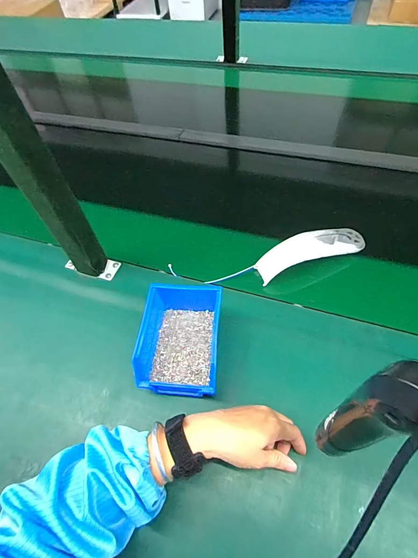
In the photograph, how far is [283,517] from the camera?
1.154 ft

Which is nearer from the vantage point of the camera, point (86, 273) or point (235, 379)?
point (235, 379)

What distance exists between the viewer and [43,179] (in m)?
0.401

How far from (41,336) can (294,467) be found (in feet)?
1.363

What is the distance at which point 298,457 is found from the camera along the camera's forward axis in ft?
1.262

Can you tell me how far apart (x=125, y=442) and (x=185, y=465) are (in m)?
0.069

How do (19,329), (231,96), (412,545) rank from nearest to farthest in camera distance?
(412,545) → (19,329) → (231,96)

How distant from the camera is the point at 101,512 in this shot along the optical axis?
30.8 centimetres

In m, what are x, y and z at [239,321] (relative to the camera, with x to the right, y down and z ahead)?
(0.049, 0.069, 0.500)

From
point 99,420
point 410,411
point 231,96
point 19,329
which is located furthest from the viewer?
point 231,96

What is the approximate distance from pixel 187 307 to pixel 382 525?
0.355m

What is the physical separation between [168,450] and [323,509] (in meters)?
0.193

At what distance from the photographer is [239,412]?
1.168 ft

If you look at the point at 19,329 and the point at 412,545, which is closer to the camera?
the point at 412,545

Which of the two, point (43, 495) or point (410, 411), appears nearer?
point (410, 411)

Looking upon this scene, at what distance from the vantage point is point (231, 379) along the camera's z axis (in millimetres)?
448

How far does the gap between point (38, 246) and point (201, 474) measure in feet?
1.652

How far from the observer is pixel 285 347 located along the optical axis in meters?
0.470

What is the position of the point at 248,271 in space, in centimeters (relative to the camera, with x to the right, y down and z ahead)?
(6.9, -1.3, 54.5)

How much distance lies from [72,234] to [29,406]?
25.5 cm

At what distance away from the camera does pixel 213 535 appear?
0.347 meters

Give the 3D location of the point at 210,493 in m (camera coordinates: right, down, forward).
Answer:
(0.002, 0.254, 0.369)

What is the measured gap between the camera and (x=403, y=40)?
1148 millimetres
